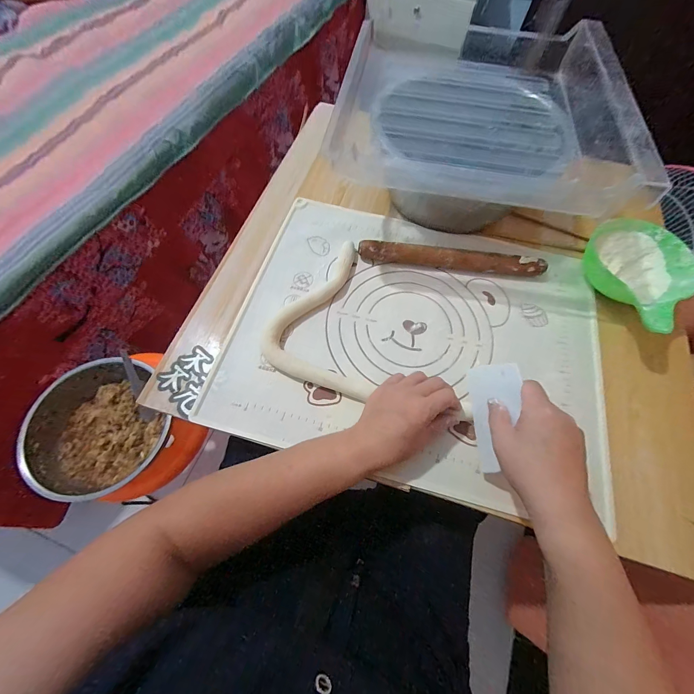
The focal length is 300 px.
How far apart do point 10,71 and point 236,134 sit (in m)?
0.497

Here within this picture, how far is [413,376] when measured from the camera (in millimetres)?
362

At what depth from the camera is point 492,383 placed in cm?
33.9

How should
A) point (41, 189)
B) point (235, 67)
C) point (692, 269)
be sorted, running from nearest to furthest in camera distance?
point (692, 269)
point (41, 189)
point (235, 67)

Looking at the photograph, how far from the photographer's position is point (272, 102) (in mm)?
967

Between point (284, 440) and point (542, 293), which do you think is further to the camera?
point (542, 293)

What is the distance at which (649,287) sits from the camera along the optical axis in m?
0.459

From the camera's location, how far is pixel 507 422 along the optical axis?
0.960 ft

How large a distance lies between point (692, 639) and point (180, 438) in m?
0.793

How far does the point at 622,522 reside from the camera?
0.339 m

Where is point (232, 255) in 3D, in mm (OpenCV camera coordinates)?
(-183, -147, 485)

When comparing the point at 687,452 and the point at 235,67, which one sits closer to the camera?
the point at 687,452

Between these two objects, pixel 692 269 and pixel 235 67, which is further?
pixel 235 67

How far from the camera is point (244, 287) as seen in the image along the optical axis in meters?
0.456

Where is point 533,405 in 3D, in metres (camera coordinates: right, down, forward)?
(0.168, 0.052, 0.273)

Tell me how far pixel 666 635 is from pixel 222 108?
4.296 feet

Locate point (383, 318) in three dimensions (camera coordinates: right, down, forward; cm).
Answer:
(5.2, -4.2, 43.9)

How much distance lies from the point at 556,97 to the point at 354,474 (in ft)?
2.078

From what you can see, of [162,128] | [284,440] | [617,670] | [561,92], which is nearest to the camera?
[617,670]

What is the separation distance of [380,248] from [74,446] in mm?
632

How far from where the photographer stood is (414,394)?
1.069 feet

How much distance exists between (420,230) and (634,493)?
44.0cm

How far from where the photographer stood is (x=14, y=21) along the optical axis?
789mm
